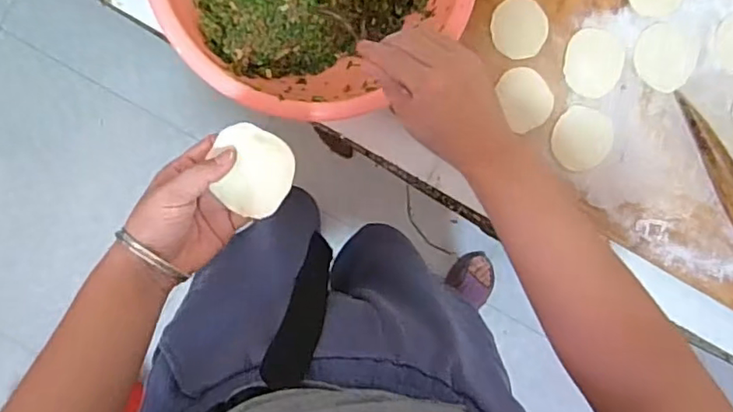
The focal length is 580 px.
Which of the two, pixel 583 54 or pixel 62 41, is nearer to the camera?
pixel 583 54

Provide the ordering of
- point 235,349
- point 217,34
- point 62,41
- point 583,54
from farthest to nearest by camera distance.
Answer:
point 62,41 > point 583,54 > point 217,34 > point 235,349

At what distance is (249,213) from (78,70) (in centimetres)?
105.8

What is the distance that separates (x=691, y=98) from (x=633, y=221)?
14.7 centimetres

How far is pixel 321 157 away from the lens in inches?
56.11

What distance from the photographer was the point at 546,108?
0.614m

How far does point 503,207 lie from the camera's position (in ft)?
1.374

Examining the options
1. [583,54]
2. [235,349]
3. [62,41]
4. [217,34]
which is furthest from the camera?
[62,41]

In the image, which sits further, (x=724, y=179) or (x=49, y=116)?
(x=49, y=116)

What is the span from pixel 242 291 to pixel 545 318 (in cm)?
28.3

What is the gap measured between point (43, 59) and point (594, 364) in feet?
4.351

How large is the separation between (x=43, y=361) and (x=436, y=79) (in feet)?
1.072

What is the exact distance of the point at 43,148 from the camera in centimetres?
135.0

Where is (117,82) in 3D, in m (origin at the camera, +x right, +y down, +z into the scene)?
(-0.553, -0.275, 1.288)

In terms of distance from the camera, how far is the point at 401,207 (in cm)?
142.3

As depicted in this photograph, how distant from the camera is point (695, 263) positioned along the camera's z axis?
0.649m

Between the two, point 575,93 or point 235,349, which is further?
point 575,93

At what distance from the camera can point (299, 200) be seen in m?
0.706

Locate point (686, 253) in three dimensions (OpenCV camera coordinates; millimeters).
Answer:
(357, 53, 647)

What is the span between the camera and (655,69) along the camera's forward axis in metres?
0.620

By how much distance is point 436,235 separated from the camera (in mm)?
1423

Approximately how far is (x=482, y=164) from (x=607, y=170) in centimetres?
27.5

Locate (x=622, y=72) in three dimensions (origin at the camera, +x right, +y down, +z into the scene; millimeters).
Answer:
(273, -142, 620)
